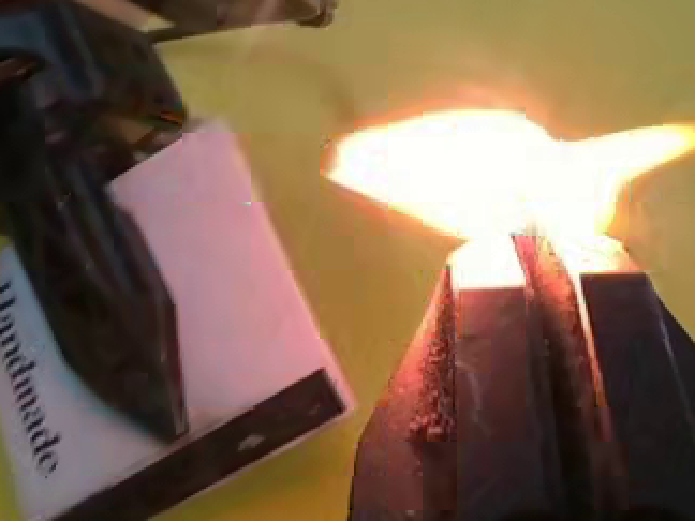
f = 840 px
Query: Please tell me the depth of the spot at (670, 352) as seen from the camera.
Result: That's 7.1 cm.
Query: Camera-to-spot at (202, 20) range?
Result: The depth is 21.4 cm.
Query: If I'm looking through this camera, how far away is the spot at (151, 127)?
Result: 21.6 cm.
Query: Give the 3D distance separating the spot at (670, 352) and the spot at (202, 20).
Result: That's roughly 17.1 cm.
Query: Report the point-to-point distance between the spot at (644, 303) and the spot at (518, 266).
Result: I'd say 1.3 cm.
Query: In this picture, how far from the camera is the spot at (198, 391)?
Result: Approximately 19.4 cm.
Query: How far back from the lens is the spot at (644, 303)?
Result: 7.5 cm from the camera.
Query: I want to know how far the spot at (234, 374) is from the spot at (151, 127).
Result: Just about 6.7 cm.
